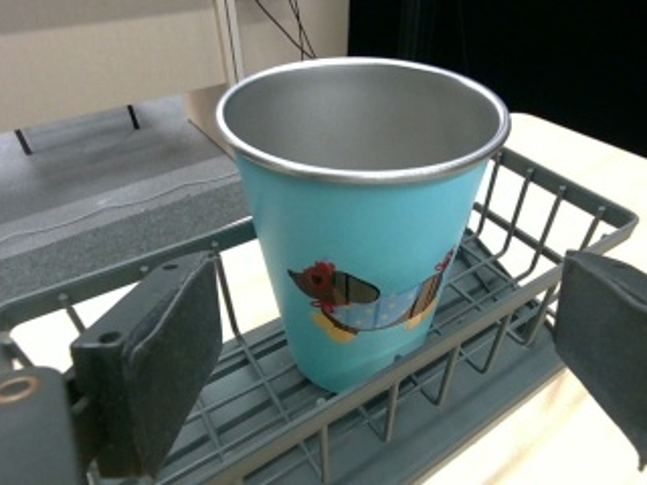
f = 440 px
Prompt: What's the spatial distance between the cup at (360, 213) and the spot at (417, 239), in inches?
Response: 0.8 in.

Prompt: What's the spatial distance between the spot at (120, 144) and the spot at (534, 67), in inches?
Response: 66.0 in.

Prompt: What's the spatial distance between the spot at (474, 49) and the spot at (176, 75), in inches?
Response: 37.9 in.

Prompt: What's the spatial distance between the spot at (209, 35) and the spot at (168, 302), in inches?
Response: 63.6 in.

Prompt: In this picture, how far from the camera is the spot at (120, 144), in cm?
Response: 196.1 cm.

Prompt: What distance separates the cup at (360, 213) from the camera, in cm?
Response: 11.2 cm.

